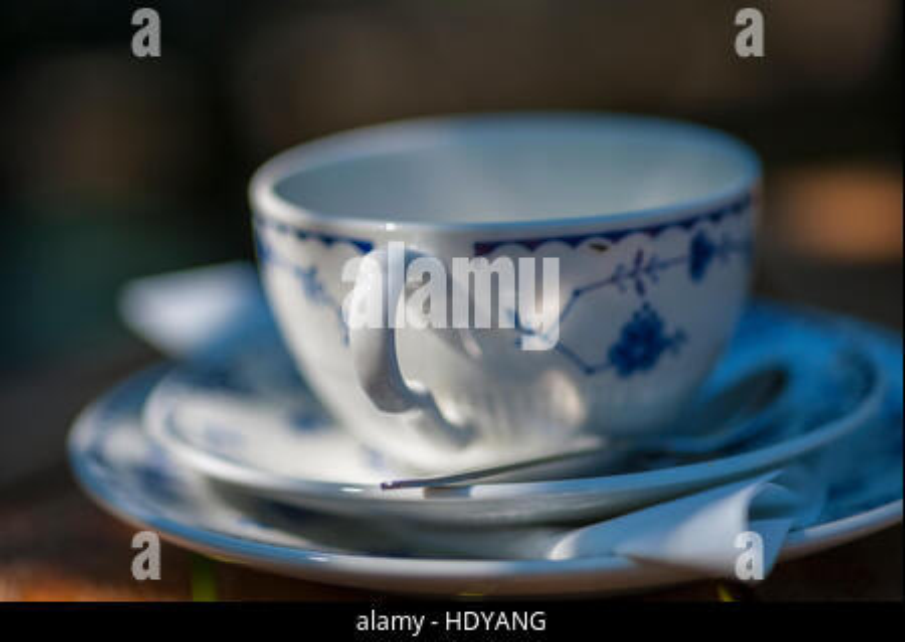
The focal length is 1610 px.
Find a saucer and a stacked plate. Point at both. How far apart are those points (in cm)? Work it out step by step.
Saucer: pixel (344, 479), depth ≈ 32.2 cm
Stacked plate: pixel (505, 520), depth ≈ 28.2 cm
Gap in the image plane ≈ 3.1 cm
Depth gap = 32.2 − 28.2 = 4.0 cm
Straight-line distance = √(gap in the image plane² + depth gap²) = √(3.1² + 4.0²) = 5.1 cm
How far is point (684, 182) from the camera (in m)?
0.36
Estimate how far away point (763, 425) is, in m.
0.32
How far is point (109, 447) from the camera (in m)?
0.33
